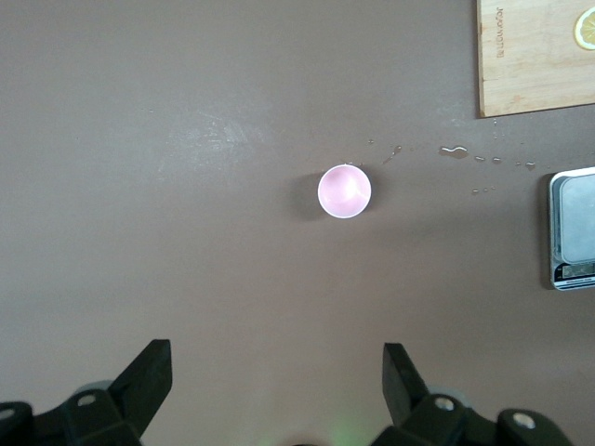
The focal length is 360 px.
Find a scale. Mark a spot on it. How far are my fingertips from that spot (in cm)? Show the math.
Where the fingertips would meet: pixel (277, 363), depth ≈ 16.4 cm
Scale: pixel (573, 186), depth ≈ 55.8 cm
Ahead = object depth - fingertip depth = 55.8 - 16.4 = 39.4 cm
Right of the fingertips ≈ 43.7 cm
Down from the fingertips ≈ -12.6 cm
Total distance = sqrt(ahead^2 + right^2 + down^2) = sqrt(39.4^2 + 43.7^2 + (-12.6)^2) = 60.2 cm
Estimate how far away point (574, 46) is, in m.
0.541
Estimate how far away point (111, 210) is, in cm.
61.2
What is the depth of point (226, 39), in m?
0.556
